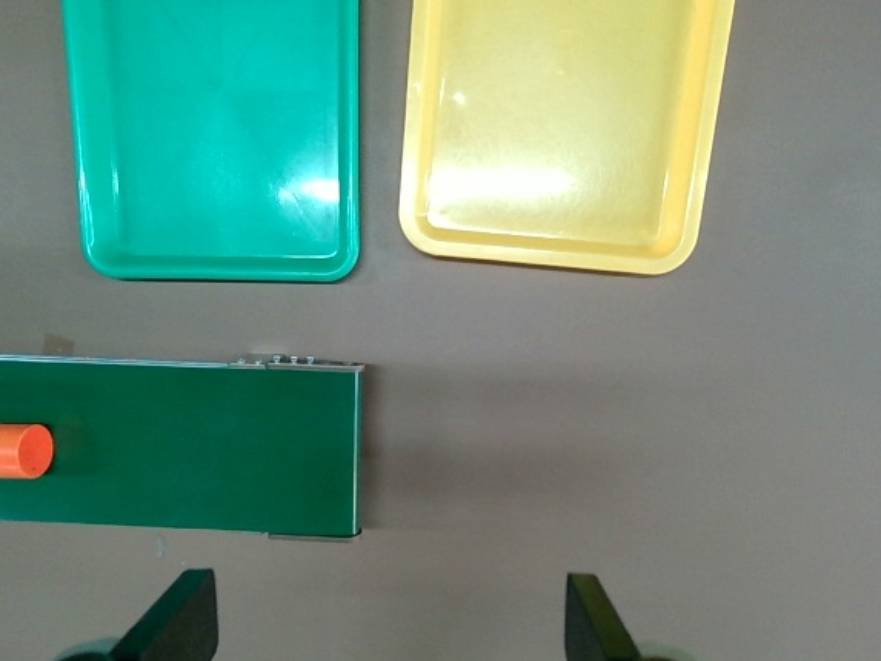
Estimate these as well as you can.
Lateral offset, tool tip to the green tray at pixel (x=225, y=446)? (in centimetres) The left/right displacement of the green tray at pixel (x=225, y=446) relative to the tool tip is 16.9 cm left.
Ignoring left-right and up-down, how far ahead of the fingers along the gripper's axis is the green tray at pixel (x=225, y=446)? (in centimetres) The remaining forward travel before the fingers are even with the green tray at pixel (x=225, y=446) is 35.2 cm.
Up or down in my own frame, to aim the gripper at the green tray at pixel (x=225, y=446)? For pointing at the green tray at pixel (x=225, y=446), the required vertical shift in the gripper's frame is down.
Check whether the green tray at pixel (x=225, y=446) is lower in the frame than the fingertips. No.
